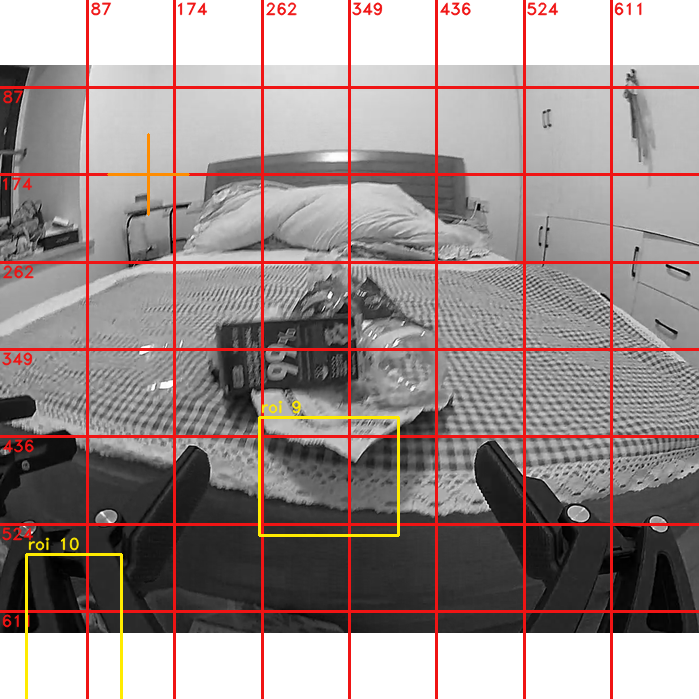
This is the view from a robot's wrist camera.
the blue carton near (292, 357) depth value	283 mm.
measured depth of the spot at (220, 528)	248 mm.
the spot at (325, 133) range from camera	1912 mm.
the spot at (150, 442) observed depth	246 mm.
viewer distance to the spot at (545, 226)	1662 mm.
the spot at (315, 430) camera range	238 mm.
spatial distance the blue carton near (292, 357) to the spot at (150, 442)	152 mm.
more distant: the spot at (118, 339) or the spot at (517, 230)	The spot at (517, 230).
